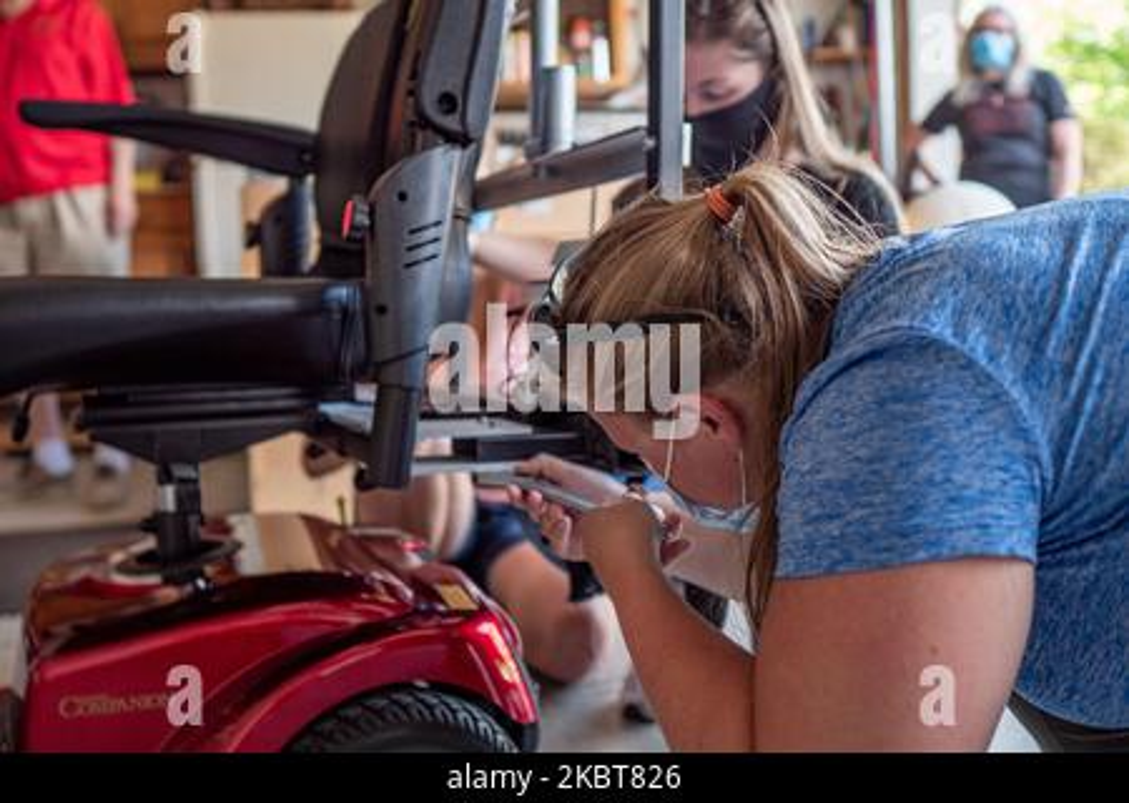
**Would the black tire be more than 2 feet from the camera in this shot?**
Yes.

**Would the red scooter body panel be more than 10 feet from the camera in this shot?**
No.

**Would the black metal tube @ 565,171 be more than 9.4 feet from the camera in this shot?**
No.

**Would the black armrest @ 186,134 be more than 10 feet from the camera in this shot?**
No.

